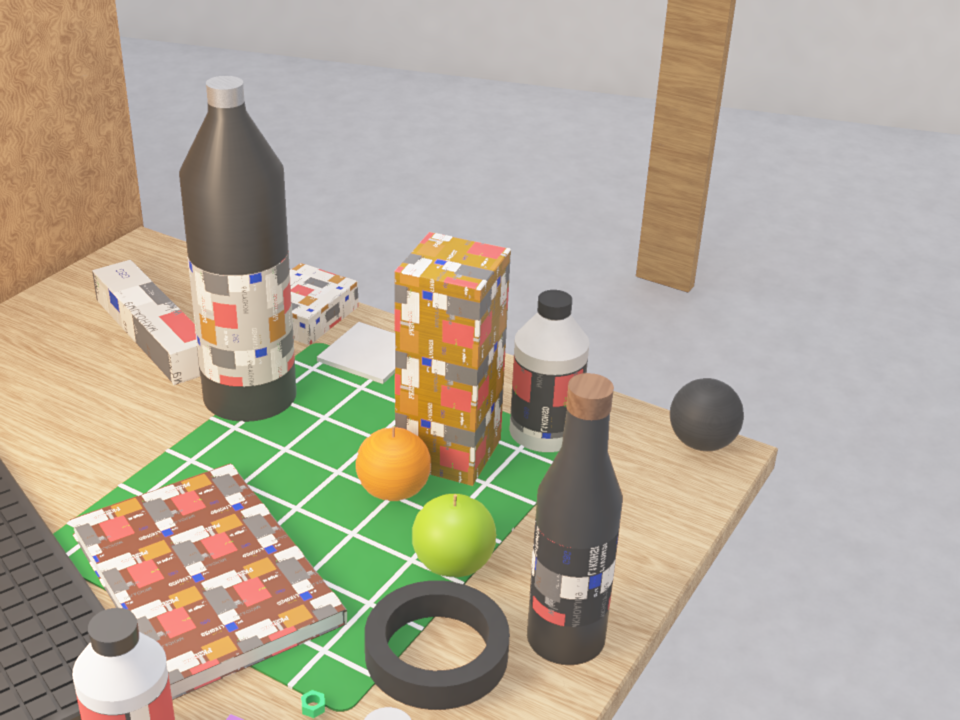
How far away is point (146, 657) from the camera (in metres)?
0.80

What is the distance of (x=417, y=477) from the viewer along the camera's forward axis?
1059 mm

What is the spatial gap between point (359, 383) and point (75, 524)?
314 mm

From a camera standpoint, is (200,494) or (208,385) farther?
(208,385)

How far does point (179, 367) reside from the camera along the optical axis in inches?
47.82

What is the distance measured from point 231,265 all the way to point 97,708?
16.28 inches

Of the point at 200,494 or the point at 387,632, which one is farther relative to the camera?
the point at 200,494

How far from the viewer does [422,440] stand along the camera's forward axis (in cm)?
109.8

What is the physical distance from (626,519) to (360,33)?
343.8cm

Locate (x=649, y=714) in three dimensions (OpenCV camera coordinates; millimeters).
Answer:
(267, 559, 2005)

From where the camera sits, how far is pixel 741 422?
113.8 centimetres

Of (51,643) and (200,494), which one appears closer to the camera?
(51,643)

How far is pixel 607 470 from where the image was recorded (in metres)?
0.86

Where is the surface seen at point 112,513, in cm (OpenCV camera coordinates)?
(-29.9, 12.5, 103.5)

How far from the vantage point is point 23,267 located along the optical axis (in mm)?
1359

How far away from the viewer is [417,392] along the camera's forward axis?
1073 mm

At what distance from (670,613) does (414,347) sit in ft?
0.97
